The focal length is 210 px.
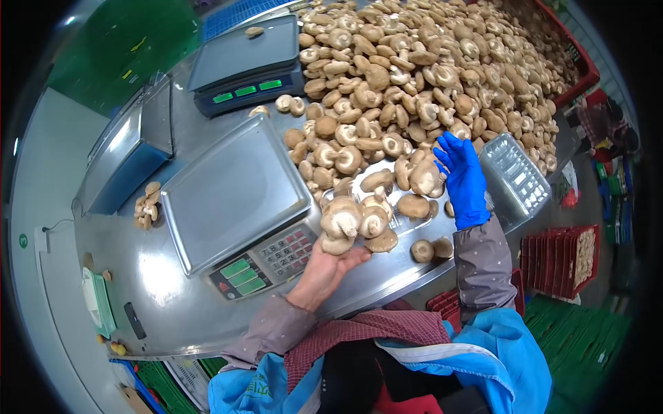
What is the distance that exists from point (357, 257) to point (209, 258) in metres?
0.313

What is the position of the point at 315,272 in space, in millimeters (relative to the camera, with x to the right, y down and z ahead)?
(-13, 88, 299)

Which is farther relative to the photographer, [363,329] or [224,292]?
[224,292]

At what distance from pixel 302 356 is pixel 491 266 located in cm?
30.7

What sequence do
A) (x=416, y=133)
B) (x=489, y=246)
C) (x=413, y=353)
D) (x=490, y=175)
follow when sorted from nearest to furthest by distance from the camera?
(x=413, y=353) < (x=489, y=246) < (x=490, y=175) < (x=416, y=133)

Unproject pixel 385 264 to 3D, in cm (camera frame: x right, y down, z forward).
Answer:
(14.1, 12.1, 46.7)

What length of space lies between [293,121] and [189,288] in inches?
22.75

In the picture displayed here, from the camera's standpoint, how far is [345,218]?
277mm

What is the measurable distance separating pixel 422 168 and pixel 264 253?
34.1cm

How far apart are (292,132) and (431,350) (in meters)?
0.495

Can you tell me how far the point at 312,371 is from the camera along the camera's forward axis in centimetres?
19.1

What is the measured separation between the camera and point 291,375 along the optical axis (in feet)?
0.684

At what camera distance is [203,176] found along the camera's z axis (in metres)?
0.428

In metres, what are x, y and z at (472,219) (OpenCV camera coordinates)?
(0.221, 0.012, 0.262)

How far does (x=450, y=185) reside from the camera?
0.312 meters

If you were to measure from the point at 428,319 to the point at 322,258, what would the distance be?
0.640 ft

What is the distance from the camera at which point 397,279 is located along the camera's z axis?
1.508ft

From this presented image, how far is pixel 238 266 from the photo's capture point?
432 mm

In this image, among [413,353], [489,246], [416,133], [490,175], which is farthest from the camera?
[416,133]

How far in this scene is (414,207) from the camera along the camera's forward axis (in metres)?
0.314

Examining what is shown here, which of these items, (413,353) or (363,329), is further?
(363,329)

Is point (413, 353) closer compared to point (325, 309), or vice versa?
point (413, 353)

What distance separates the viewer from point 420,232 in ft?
1.554
